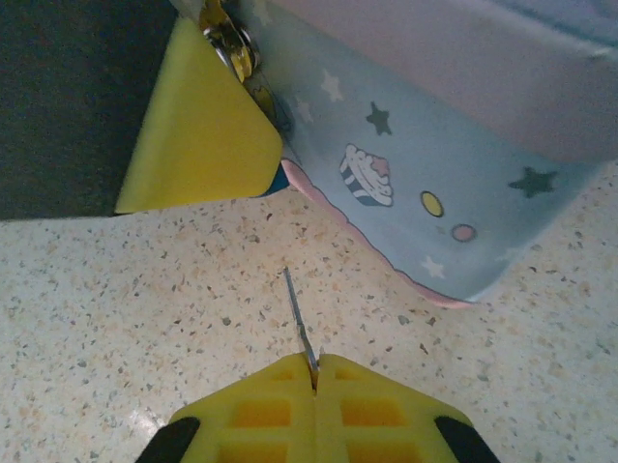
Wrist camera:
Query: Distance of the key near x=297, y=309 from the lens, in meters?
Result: Around 0.150 meters.
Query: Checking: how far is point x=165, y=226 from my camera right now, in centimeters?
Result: Close to 18.1 centimeters.
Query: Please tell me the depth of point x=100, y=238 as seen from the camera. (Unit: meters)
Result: 0.189 meters, roughly.
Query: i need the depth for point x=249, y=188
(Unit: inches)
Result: It's roughly 3.6 inches from the lens.
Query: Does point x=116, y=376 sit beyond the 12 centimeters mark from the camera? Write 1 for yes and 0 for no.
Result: 1
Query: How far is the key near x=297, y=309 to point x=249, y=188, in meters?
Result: Close to 0.072 meters.
